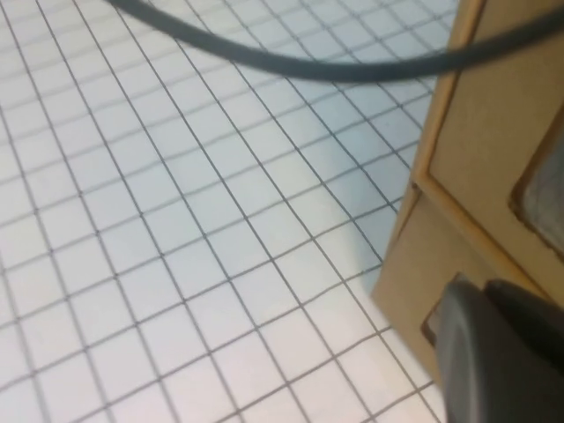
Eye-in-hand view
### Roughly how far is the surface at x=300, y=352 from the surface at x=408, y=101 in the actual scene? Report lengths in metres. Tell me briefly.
Straight line: 0.300 m.

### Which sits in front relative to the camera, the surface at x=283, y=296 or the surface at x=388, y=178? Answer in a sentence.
The surface at x=283, y=296 is nearer.

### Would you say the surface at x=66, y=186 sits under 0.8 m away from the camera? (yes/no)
Yes.

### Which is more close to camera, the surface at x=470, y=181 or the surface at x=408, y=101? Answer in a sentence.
The closer one is the surface at x=470, y=181.

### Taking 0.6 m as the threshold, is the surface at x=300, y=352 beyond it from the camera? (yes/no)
No.

